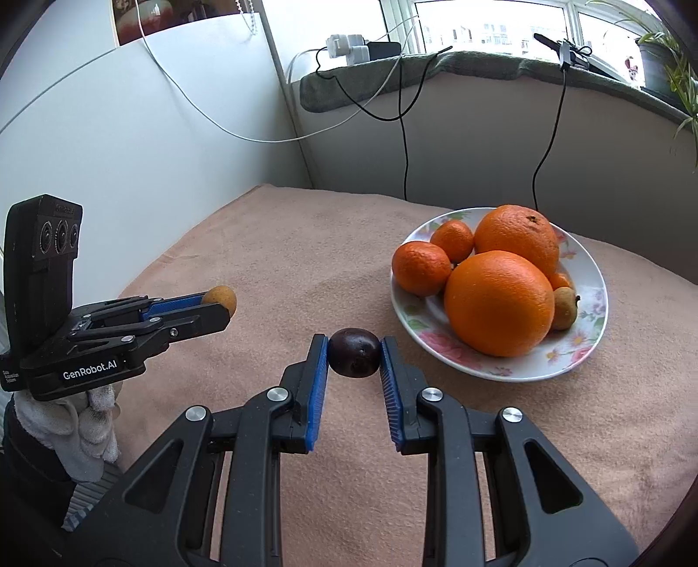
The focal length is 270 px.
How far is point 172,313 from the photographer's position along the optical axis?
13.4 centimetres

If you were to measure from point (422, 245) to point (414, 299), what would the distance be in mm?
40

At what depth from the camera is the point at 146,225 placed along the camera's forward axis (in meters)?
0.347

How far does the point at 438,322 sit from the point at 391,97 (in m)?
0.386

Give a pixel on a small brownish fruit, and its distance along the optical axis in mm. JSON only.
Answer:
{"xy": [563, 307], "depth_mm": 140}

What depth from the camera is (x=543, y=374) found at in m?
0.116

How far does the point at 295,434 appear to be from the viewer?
66mm

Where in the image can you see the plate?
(585, 344)

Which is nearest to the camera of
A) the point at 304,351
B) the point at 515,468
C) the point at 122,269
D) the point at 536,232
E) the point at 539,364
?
the point at 515,468

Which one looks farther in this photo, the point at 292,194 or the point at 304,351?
the point at 292,194

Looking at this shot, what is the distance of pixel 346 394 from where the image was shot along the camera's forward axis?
0.562 feet

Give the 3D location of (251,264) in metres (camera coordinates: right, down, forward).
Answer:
(-0.121, -0.013, 0.313)

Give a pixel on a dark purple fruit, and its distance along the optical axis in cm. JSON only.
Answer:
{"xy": [353, 352], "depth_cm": 11.2}

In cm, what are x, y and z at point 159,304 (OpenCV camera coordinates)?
(-13.8, 2.1, 15.8)

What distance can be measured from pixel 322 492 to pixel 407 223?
27.6 centimetres

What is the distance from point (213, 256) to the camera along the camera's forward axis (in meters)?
0.354

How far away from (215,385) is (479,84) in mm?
487

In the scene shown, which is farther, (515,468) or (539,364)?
(539,364)

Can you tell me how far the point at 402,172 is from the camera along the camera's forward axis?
1.520 feet

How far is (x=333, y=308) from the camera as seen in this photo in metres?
0.235
